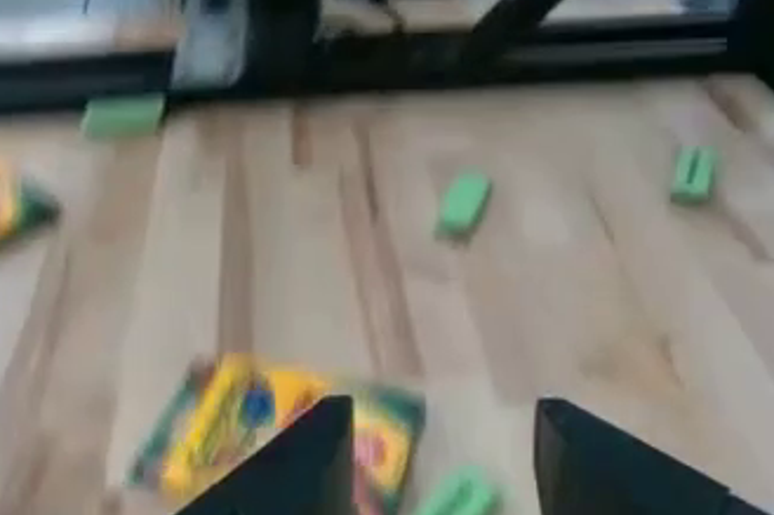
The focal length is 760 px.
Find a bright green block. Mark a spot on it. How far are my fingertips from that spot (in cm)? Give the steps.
Where the fingertips would meet: at (446, 427), depth: about 11.0 cm
Bright green block: at (121, 118), depth: about 52.9 cm
Forward = object depth - fingertip depth = 52.9 - 11.0 = 41.9 cm
Right of the fingertips: about -18.7 cm
Down from the fingertips: about -14.1 cm
Total distance = sqrt(forward^2 + right^2 + down^2) = sqrt(41.9^2 + (-18.7)^2 + (-14.1)^2) = 48.0 cm
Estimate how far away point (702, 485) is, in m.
0.077
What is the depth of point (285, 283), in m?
0.414
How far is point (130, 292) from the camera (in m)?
0.410
